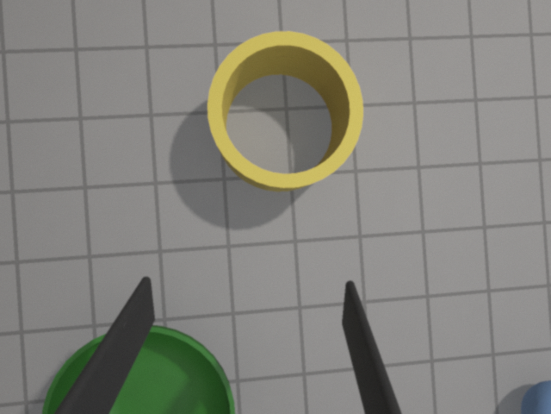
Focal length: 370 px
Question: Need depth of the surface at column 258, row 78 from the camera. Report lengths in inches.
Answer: 10.4 inches

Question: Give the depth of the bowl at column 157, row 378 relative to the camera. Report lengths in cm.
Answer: 25.4 centimetres

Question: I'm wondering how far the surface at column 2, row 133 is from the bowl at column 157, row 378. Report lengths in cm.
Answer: 19.8 centimetres

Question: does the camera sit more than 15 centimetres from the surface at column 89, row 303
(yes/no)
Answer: yes

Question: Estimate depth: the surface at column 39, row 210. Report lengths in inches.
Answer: 9.9 inches

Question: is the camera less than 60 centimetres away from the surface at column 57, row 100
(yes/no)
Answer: yes

